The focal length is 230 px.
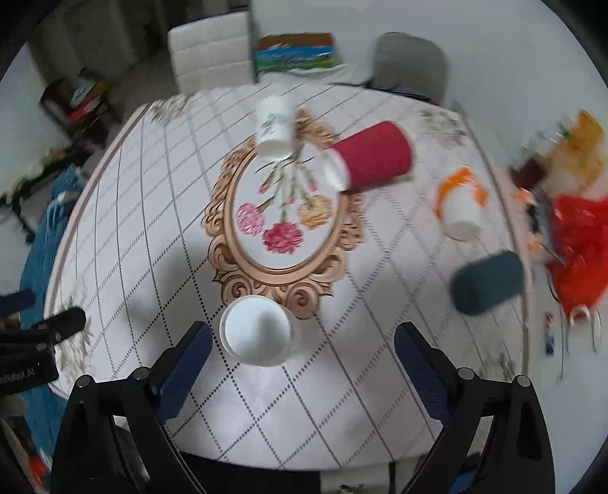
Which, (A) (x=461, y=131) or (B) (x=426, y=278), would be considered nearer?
(B) (x=426, y=278)

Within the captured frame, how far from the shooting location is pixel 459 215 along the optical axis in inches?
9.82

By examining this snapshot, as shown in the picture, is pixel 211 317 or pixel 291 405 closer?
pixel 291 405

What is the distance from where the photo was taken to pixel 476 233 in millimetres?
233

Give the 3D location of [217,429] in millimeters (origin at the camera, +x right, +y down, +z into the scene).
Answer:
(-88, 179, 184)

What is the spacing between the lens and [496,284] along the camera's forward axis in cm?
20.3

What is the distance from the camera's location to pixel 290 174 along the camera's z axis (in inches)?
11.81

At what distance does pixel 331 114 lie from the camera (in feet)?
1.176

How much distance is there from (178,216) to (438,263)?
0.341 metres

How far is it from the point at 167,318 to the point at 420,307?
0.946 ft

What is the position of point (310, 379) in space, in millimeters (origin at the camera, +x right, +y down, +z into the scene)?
(8, 120, 210)

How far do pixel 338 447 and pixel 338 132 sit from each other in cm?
43.2

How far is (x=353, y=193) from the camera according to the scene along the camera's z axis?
291 millimetres

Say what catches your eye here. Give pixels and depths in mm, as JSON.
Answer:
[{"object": "dark teal cup", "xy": [488, 283], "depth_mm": 209}, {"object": "white printed cup", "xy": [274, 127], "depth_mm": 259}, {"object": "orange-and-white cup", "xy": [462, 203], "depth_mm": 248}, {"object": "red cup", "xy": [371, 160], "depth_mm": 235}]

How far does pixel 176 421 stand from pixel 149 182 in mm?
337

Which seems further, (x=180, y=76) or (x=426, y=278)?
(x=180, y=76)

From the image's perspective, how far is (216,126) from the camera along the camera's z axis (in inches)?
13.53

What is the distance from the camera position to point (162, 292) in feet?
0.779
